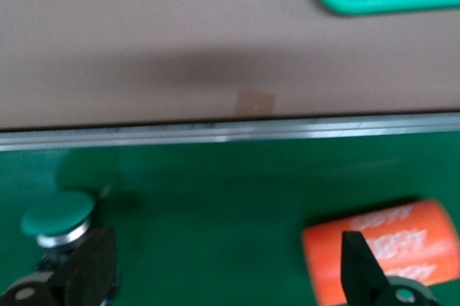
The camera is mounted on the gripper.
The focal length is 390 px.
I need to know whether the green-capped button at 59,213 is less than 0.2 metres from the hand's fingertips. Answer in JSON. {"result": true}
